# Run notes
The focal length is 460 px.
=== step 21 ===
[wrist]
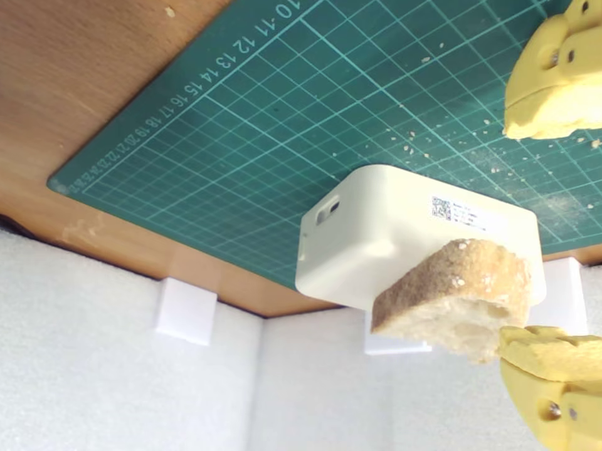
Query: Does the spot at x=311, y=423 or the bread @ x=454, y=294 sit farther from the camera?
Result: spot at x=311, y=423
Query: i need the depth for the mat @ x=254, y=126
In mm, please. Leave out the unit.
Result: 274
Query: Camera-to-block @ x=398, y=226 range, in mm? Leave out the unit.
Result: 282
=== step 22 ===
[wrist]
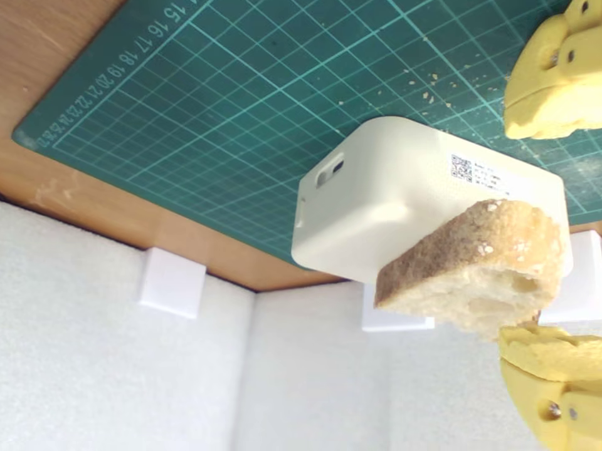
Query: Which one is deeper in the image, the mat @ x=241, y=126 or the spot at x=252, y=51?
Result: mat @ x=241, y=126
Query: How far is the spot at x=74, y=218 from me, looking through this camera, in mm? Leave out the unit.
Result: 455
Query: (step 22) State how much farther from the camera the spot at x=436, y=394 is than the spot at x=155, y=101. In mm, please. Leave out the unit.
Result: 149
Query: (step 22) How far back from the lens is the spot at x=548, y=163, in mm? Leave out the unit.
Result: 288
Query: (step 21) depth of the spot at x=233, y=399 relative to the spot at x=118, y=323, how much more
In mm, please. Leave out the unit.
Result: 85
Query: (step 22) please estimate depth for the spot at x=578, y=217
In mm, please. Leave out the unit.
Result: 341
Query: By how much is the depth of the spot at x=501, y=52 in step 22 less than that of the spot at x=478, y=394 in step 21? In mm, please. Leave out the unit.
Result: 210
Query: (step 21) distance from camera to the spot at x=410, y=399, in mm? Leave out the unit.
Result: 464
